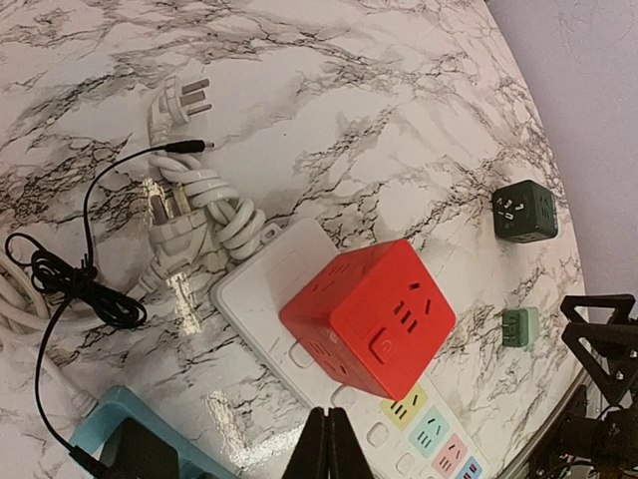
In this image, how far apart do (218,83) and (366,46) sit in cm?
16.2

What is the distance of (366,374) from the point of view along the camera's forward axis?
0.474 feet

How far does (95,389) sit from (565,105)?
2.303 ft

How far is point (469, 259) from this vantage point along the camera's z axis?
1.024 feet

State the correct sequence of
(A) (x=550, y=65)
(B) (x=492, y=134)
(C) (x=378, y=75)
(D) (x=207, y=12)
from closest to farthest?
(D) (x=207, y=12), (C) (x=378, y=75), (B) (x=492, y=134), (A) (x=550, y=65)

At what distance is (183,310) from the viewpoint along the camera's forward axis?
0.190m

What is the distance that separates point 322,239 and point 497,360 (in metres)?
0.254

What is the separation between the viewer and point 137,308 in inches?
6.39

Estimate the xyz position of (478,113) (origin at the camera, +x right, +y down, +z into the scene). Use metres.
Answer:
(0.190, -0.164, 0.367)

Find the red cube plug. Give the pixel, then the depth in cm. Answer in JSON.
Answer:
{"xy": [371, 317], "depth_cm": 14.4}

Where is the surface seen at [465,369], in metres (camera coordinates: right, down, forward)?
(0.135, 0.119, 0.291)

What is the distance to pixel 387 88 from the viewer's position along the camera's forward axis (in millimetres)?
297

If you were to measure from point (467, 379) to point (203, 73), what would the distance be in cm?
35.2

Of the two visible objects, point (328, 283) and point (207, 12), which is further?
point (207, 12)

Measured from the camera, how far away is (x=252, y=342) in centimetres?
17.8

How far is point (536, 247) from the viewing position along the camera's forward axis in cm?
38.7

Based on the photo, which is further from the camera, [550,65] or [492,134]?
[550,65]

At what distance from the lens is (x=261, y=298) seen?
0.183 meters
